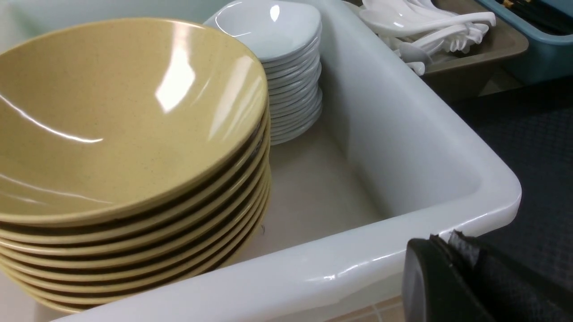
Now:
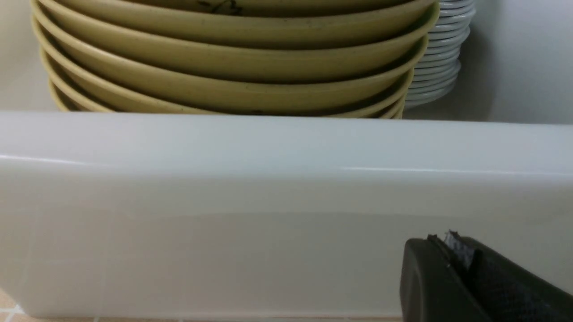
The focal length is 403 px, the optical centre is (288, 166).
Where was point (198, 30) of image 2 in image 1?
[94, 241]
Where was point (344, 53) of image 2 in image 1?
[200, 214]
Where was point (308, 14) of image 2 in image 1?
[166, 207]
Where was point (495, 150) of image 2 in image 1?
[297, 271]
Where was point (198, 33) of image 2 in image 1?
[95, 242]
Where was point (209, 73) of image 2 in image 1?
[111, 256]
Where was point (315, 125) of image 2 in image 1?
[188, 287]
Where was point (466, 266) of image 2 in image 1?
on the gripper
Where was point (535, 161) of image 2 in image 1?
[319, 273]
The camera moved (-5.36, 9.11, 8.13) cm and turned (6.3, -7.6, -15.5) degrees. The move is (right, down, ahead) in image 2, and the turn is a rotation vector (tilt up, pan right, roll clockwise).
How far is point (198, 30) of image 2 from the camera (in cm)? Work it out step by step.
In image 1: (94, 241)
Lens distortion: small
Without the rotation = (94, 241) rotated by (-6.3, 7.6, 15.5) degrees = (135, 236)
Parallax in y = 236 - 30 = 206 px
Pixels from centre = 236 - 166 = 70 px
Depth = (focal length · move down - pixels from centre · move ahead) / parallax = (403 · 9.11 - 70 · 8.13) / 206 = (3671.33 - 569.1) / 206 = 3102.23 / 206 = 15.1 cm
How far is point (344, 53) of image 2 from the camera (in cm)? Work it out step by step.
In image 1: (200, 214)
Lens distortion: small
Without the rotation = (200, 214) rotated by (-6.3, 7.6, 15.5) degrees = (238, 239)
Parallax in y = 239 - 53 = 186 px
Pixels from centre = 239 - 166 = 73 px
Depth = (focal length · move down - pixels from centre · move ahead) / parallax = (403 · 9.11 - 73 · 8.13) / 186 = (3671.33 - 593.49) / 186 = 3077.84 / 186 = 16.5 cm
